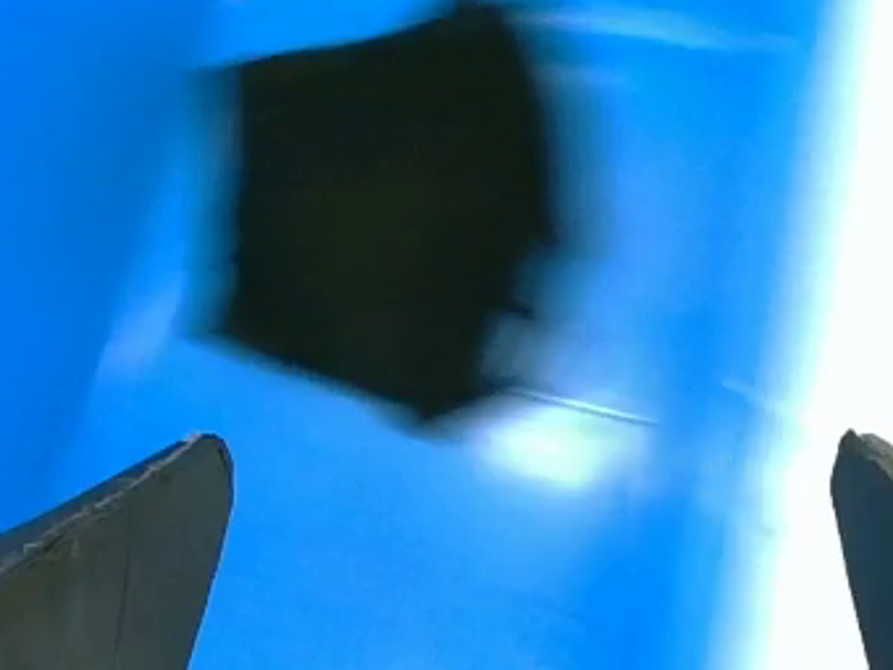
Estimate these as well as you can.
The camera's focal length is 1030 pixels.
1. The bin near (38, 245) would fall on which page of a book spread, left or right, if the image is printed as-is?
Left.
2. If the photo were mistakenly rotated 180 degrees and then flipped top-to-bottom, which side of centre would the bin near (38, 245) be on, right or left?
Right.
